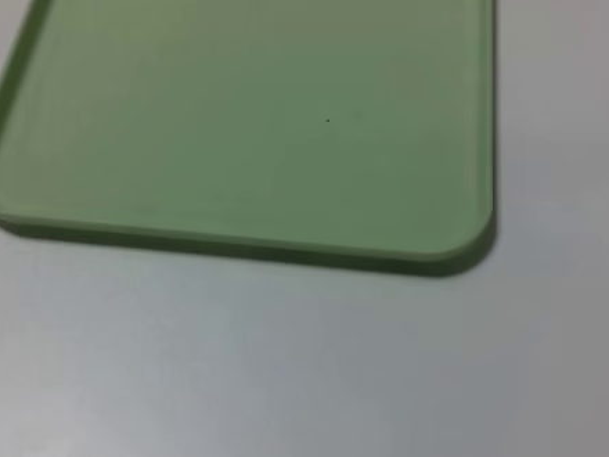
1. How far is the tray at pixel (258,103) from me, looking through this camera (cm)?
46 centimeters.
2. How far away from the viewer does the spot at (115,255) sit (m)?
0.41 meters.
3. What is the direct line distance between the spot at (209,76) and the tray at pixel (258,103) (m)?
0.03 meters.
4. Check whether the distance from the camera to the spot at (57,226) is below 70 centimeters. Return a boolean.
True
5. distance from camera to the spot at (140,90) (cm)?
46 centimeters.
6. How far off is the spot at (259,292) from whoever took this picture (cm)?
40 centimeters.
